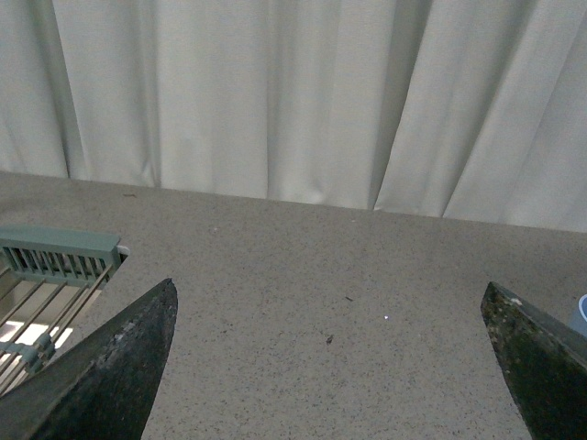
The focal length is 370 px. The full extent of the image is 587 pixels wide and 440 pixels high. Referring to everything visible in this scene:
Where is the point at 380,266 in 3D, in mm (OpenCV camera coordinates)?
(130, 61, 545)

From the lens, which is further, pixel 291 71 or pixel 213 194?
pixel 213 194

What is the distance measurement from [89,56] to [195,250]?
0.349 metres

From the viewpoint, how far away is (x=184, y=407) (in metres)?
0.347

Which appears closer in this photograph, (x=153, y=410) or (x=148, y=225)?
(x=153, y=410)

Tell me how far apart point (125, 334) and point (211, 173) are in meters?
0.625

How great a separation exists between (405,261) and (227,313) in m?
0.279

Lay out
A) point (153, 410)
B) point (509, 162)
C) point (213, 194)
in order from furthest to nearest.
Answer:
point (213, 194) > point (509, 162) > point (153, 410)

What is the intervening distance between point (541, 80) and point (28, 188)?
2.855 ft

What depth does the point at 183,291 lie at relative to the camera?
47.5 cm

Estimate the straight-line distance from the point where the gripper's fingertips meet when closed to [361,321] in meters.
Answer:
0.372

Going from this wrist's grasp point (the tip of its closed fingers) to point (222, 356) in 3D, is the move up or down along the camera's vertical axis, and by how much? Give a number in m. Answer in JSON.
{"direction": "down", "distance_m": 0.121}

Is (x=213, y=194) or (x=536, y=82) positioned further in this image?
(x=213, y=194)

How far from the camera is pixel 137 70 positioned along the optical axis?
59.6cm

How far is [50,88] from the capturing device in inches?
24.52

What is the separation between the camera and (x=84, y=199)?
0.650m

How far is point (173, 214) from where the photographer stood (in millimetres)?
627

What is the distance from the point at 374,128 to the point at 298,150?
0.443 ft

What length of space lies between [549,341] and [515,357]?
0.040ft

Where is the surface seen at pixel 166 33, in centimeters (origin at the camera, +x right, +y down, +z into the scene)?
(-19.1, -29.0, 54.9)

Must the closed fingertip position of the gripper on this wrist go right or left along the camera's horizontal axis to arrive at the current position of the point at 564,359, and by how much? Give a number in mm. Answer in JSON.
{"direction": "right", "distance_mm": 45}

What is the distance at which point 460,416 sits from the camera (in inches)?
14.05

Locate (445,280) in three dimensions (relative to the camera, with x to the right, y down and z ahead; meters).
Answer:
(0.221, 0.079, 0.529)

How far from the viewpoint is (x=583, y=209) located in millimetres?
639

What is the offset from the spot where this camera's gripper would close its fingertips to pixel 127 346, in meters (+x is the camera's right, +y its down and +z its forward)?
(-0.043, 0.003, -0.028)

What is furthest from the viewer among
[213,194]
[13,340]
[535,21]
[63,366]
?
[213,194]

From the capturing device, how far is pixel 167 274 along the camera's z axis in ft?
1.651
